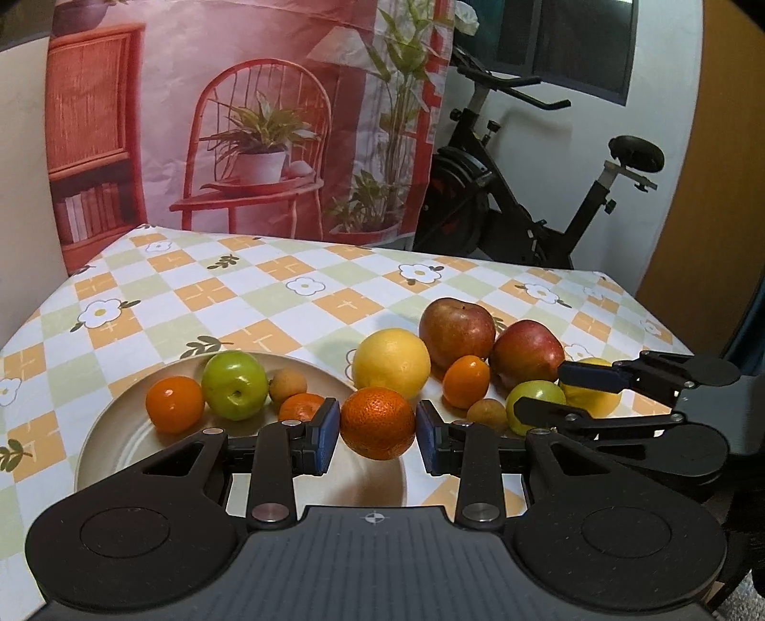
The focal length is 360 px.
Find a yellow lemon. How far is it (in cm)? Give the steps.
Position in the image: (391, 358)
Edges: (355, 353), (430, 369)
Apparent span = √((430 − 355)² + (369 − 353)²) = 77 px
Real span ≈ 5.4 cm
Distance = focal length × real span / apparent span = 360 × 5.4 / 77 = 25.2 cm
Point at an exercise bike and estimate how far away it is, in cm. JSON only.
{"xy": [458, 223], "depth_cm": 139.1}
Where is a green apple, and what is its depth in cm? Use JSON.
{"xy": [234, 382], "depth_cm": 20.7}
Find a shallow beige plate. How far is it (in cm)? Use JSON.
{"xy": [123, 436], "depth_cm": 18.2}
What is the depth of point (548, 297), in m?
0.469
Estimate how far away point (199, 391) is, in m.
0.213
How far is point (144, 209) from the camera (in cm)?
64.0
